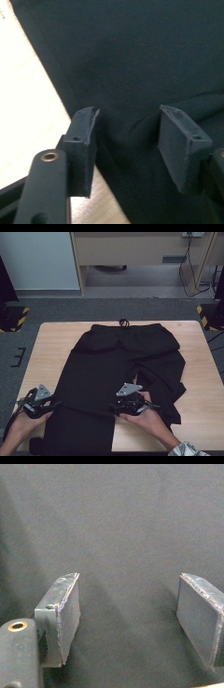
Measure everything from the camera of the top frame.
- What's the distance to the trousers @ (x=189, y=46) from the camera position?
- Somewhere near 0.141 metres.
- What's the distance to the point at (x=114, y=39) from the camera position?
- Somewhere near 0.143 metres.
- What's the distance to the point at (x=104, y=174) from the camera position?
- Somewhere near 0.095 metres.
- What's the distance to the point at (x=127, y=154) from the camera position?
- Somewhere near 0.097 metres.
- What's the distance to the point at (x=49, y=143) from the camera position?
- Somewhere near 0.119 metres.
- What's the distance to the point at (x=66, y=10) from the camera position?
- Somewhere near 0.160 metres.
